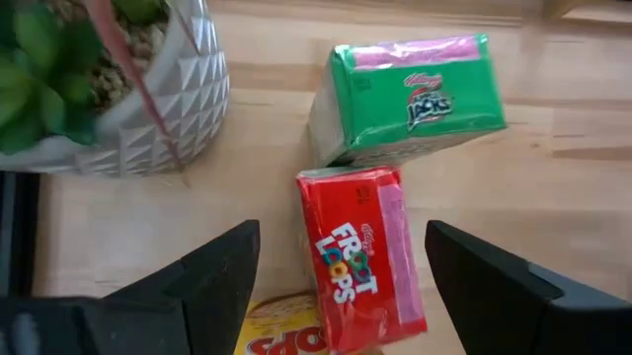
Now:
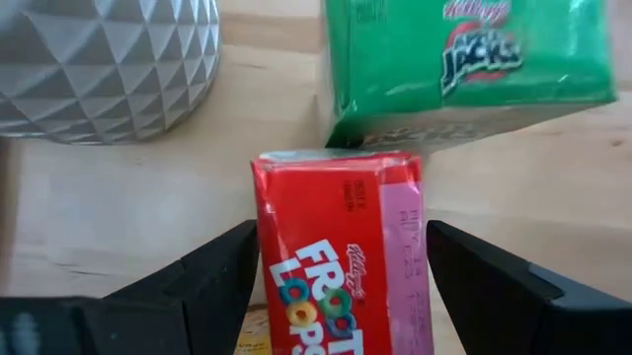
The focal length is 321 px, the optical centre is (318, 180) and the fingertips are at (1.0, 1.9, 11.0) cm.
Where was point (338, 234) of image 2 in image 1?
[355, 218]
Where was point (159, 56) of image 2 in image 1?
[185, 113]
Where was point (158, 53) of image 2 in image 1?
[185, 111]
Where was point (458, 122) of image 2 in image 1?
[419, 143]
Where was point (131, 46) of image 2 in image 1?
[169, 110]
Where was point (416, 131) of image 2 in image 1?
[391, 151]
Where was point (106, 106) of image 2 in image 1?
[137, 153]
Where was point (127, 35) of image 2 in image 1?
[168, 103]
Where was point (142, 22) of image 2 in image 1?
[179, 92]
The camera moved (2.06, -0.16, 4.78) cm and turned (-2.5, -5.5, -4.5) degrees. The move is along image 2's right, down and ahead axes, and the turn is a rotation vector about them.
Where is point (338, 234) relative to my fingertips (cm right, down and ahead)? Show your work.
In image 1: (355, 218)
Lens distortion: small
With the camera's turn undone = (355, 218) rotated by (2.5, 5.5, 4.5) degrees = (384, 208)
Disparity in x = 384 − 338 = 46 px
Pixels from centre = 384 − 318 = 66 px
Depth = (focal length × move right − pixels from centre × move ahead) / disparity = (321 × 2.06 − 66 × 4.78) / 46 = (661.26 − 315.48) / 46 = 345.78 / 46 = 7.5 cm
Right of the camera = (x − centre x) × depth / focal length = (338 − 318) × 7.5 / 321 = 0.5 cm
Down from the camera = (y − centre y) × depth / focal length = (234 − 180) × 7.5 / 321 = 1.3 cm
Offset = (right, down, depth) − fingertips = (0.5, 1.3, 7.5) − (1.0, 1.9, 11.0) = (-0.5, -0.6, -3.5) cm
Between the fingers? maybe
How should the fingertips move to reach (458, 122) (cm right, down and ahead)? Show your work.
In image 1: (419, 143)
Lens distortion: small
With the camera's turn undone = (419, 143) rotated by (2.5, 5.5, 4.5) degrees = (458, 137)
Disparity in y = 137 − 122 = 15 px
Pixels from centre = 137 − 180 = -43 px
Depth = (focal length × move down − pixels from centre × move ahead) / disparity = (321 × (-0.16) − (-43) × 4.78) / 15 = (-51.36 − (-205.54)) / 15 = 154.18 / 15 = 10.3 cm
Right of the camera = (x − centre x) × depth / focal length = (458 − 318) × 10.3 / 321 = 4.5 cm
Down from the camera = (y − centre y) × depth / focal length = (122 − 180) × 10.3 / 321 = -1.9 cm
Offset = (right, down, depth) − fingertips = (4.5, -1.9, 10.3) − (1.0, 1.9, 11.0) = (3.5, -3.8, -0.7) cm
Between the fingers? no
